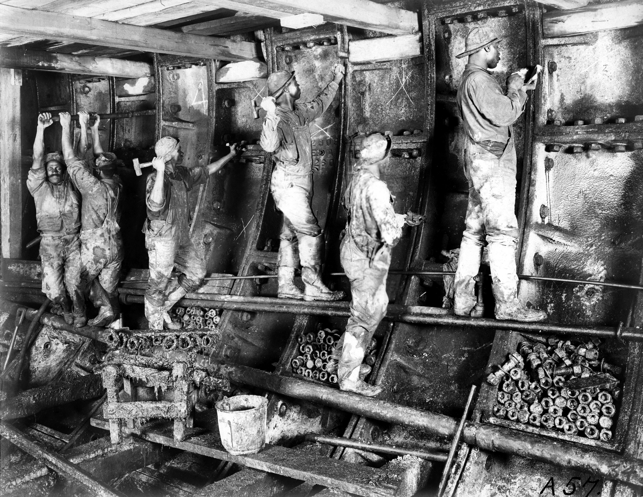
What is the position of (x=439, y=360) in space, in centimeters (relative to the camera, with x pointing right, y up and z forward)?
(89, -84, 520)

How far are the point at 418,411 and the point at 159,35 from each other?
3.75m

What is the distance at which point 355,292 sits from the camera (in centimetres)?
488

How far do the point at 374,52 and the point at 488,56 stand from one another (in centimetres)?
153

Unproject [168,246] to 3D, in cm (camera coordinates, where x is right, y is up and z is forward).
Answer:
(-139, 2, 631)

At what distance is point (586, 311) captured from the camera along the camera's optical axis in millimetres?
4945

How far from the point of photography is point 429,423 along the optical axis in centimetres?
443

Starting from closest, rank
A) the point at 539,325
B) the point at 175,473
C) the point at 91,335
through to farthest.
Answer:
1. the point at 539,325
2. the point at 175,473
3. the point at 91,335

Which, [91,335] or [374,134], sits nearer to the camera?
[374,134]

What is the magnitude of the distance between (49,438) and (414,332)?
10.5 ft

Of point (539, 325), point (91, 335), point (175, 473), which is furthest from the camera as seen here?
point (91, 335)

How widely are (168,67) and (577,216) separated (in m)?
4.58

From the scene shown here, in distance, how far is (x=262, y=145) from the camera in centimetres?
542

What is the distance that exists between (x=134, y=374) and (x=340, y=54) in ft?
10.6

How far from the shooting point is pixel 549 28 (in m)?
5.17

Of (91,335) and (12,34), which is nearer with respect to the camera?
(12,34)

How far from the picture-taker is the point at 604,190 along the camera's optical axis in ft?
16.6

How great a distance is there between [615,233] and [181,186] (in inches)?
145

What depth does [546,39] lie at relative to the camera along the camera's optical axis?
17.1 ft

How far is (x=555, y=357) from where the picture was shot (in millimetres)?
4566

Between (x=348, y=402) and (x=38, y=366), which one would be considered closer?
(x=348, y=402)

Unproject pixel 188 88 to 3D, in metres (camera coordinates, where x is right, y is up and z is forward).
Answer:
(-1.42, 1.70, 7.38)

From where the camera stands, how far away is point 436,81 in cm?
582
